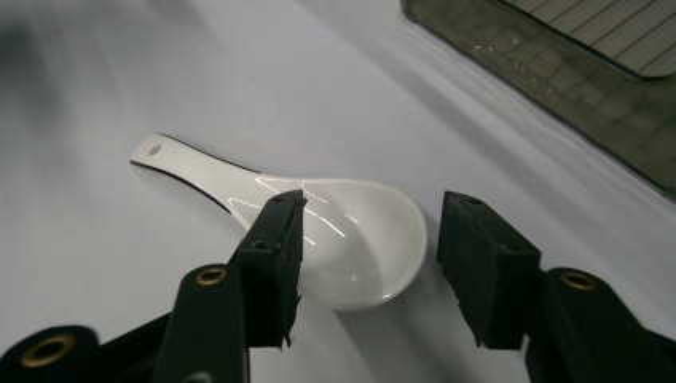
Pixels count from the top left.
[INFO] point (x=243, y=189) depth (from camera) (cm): 13.7
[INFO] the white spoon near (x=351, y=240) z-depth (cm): 10.0
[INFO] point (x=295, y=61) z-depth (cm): 16.9
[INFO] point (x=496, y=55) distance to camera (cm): 13.5
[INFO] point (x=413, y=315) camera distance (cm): 10.8
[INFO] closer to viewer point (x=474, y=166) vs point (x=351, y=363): point (x=351, y=363)
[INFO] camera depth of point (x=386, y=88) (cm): 15.2
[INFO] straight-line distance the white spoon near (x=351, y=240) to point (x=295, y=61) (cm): 10.7
